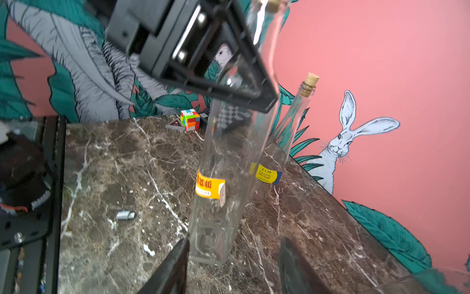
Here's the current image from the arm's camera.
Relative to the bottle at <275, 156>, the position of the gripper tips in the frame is lower.
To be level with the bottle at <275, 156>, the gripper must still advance 27.8 centimeters.
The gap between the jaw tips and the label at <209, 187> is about 6.4 centimeters.
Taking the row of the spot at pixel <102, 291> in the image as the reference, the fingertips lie above it.
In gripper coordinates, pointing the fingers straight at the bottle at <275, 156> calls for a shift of 9.6 centimeters right and 9.5 centimeters down.
